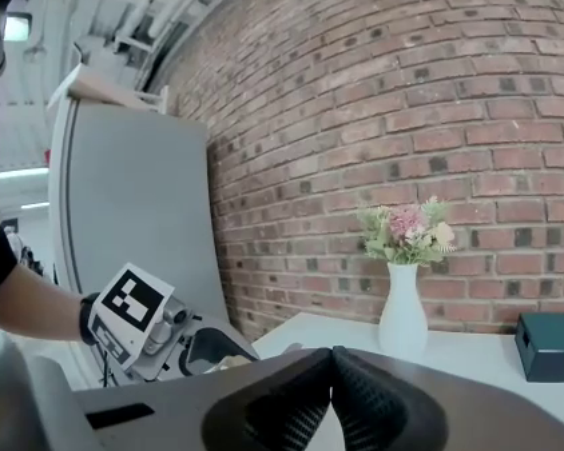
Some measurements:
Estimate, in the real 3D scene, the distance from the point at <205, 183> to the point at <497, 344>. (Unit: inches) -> approx. 43.0 in
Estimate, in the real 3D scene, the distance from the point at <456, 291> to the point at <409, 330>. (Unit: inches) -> approx. 7.2 in
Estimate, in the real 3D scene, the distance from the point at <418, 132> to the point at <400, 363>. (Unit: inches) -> approx. 20.1 in
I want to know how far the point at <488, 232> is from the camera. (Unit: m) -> approx. 0.296 m
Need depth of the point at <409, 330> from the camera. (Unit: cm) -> approx. 29.8 cm
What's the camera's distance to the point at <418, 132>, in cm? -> approx. 39.1 cm
